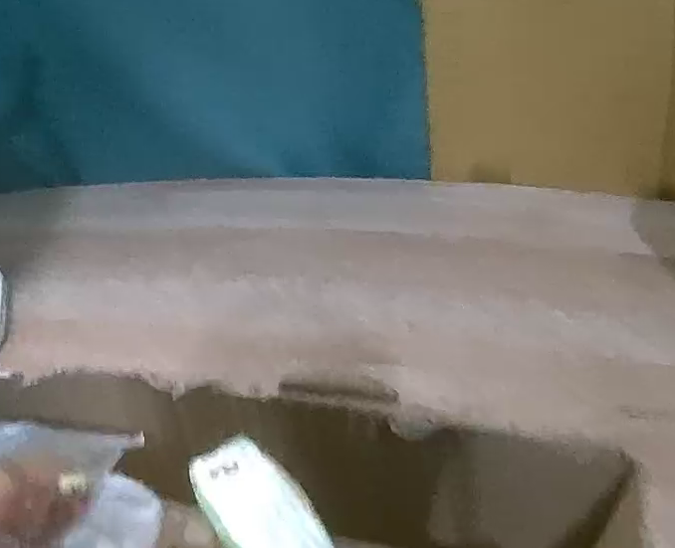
What's the z-distance of point (230, 224) from the camera? Tell me briefly.
That's 0.405 m.

For this image, determine the depth of point (610, 309). Tell me briefly.
That's 0.312 m.

Distance from camera to point (110, 425): does it exceed 0.4 m? Return a boolean.
False

Which is farther from the spot the photo was taken from, point (663, 509) or point (99, 128)? Tell me briefly.
Point (99, 128).

Where along the depth axis is point (648, 444), counting from the camera? Tell me briefly.
Approximately 0.241 m.

Estimate how far from the lens point (632, 486) is. Tell me briefly.
Looks like 0.154 m.

Estimate the distance that separates point (230, 224) and point (632, 486). Tell me briefly.
About 0.308 m, straight-line.

